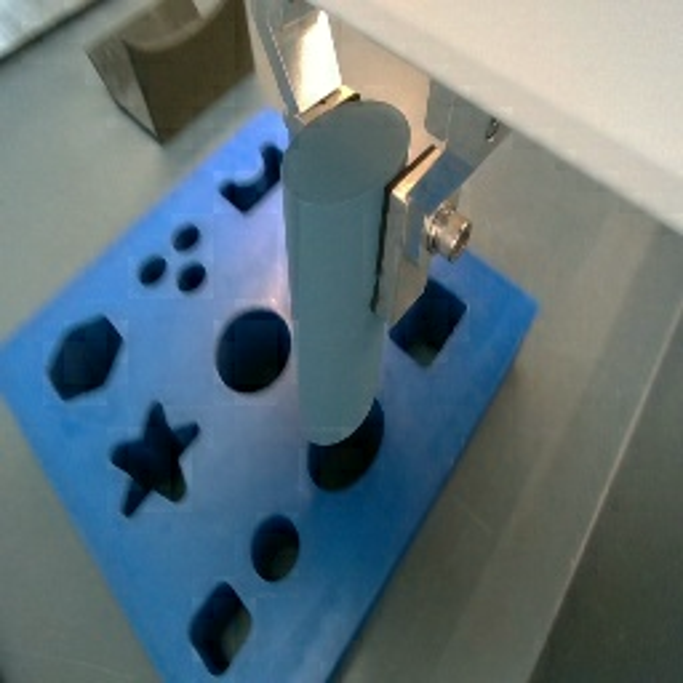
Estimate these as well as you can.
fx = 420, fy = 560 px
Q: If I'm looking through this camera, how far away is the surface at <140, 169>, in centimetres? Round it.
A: Around 38 centimetres
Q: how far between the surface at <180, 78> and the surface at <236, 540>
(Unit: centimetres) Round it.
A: Around 32 centimetres
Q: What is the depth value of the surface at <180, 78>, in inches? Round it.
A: Around 15 inches
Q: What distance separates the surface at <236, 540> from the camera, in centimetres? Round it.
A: Around 19 centimetres
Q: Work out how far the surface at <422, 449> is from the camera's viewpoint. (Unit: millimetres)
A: Around 209 millimetres
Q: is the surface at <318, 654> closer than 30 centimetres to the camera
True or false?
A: True
